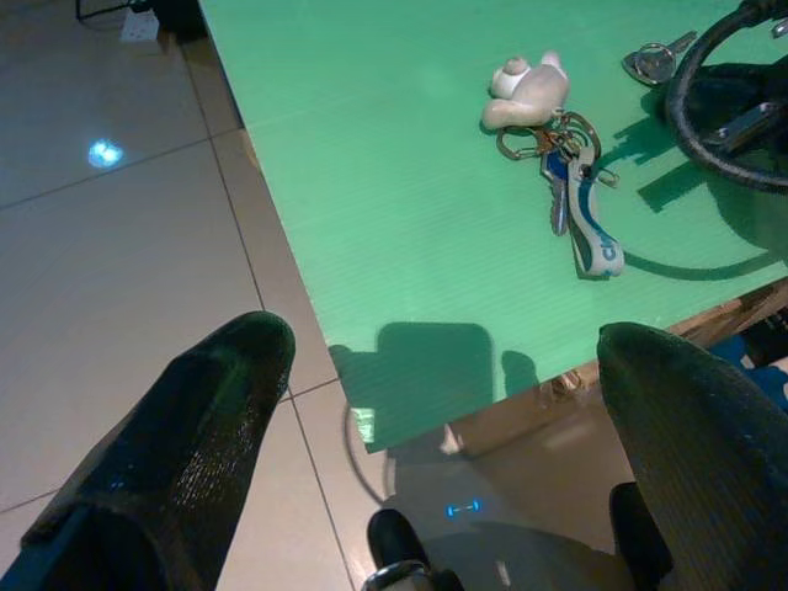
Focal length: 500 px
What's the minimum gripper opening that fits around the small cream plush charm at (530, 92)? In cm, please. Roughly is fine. About 4 cm.
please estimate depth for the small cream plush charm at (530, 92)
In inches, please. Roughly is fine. About 10 in.
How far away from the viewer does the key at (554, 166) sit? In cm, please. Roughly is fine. About 25 cm.
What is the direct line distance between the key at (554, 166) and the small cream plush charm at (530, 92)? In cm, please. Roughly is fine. About 4 cm.
